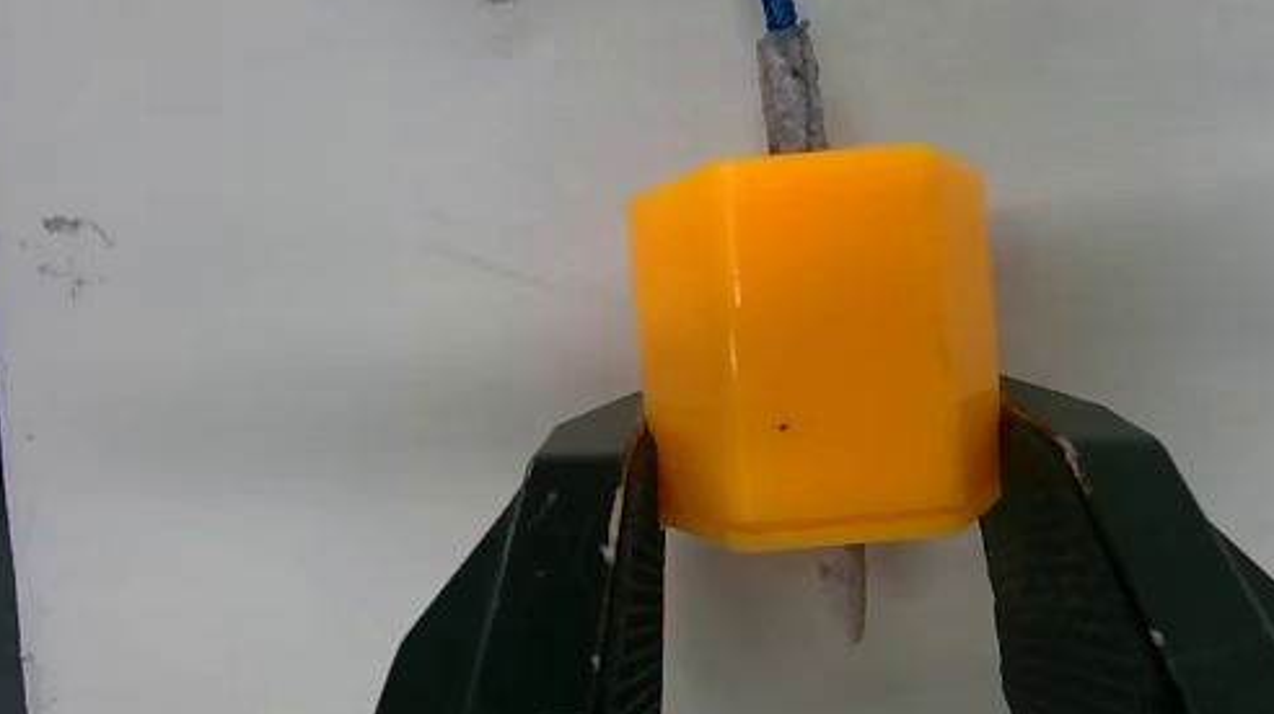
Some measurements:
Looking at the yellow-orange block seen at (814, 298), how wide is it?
Maybe 3.1 centimeters.
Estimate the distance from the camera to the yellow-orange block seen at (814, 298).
The depth is 7.9 centimeters.
